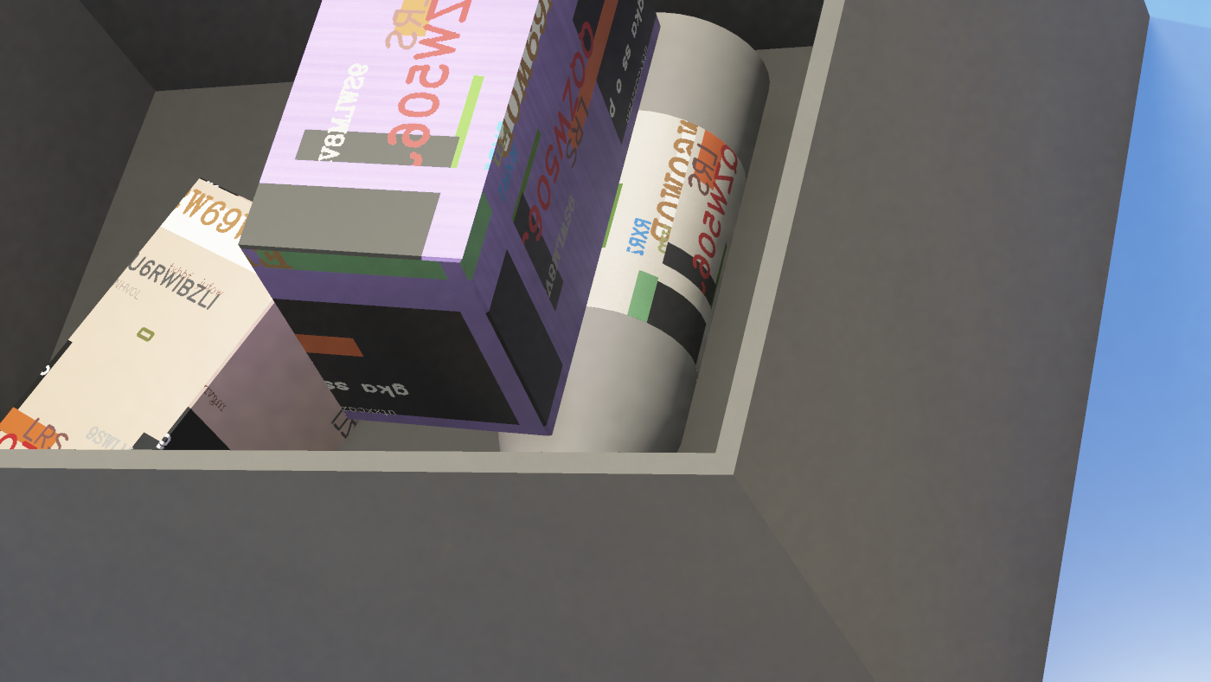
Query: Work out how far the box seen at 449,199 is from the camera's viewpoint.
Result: 28.0 inches
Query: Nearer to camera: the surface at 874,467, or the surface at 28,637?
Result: The surface at 874,467
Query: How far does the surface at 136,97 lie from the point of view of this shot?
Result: 40.0 inches
